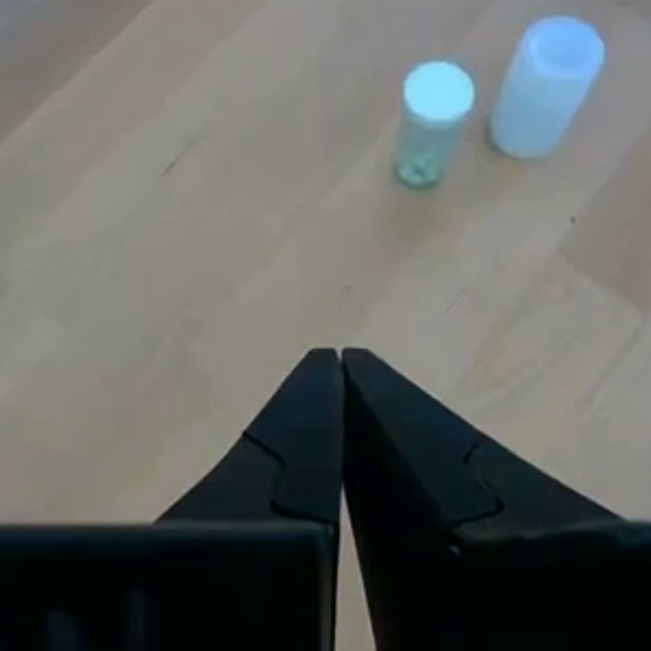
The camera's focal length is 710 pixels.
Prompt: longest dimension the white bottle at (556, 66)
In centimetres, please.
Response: Probably 6.4 centimeters.

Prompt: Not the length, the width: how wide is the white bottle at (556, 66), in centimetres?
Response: I'd estimate 3.2 centimeters.

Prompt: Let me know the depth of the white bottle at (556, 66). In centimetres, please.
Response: Approximately 27.2 centimeters.

